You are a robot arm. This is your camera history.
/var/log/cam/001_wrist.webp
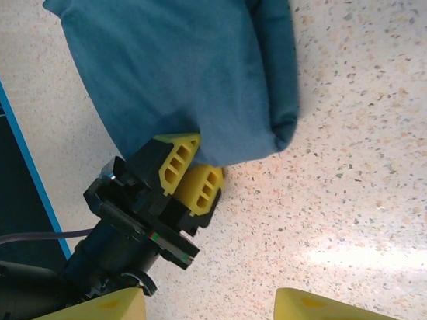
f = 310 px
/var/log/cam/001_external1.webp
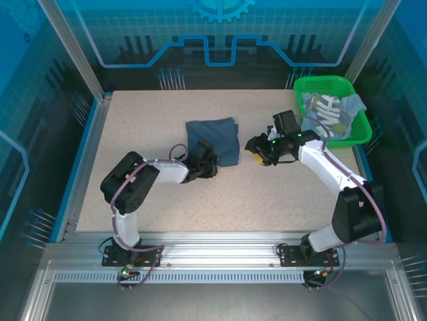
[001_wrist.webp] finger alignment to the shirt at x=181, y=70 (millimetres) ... left by 20; up by 51
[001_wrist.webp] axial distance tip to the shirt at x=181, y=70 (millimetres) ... 184
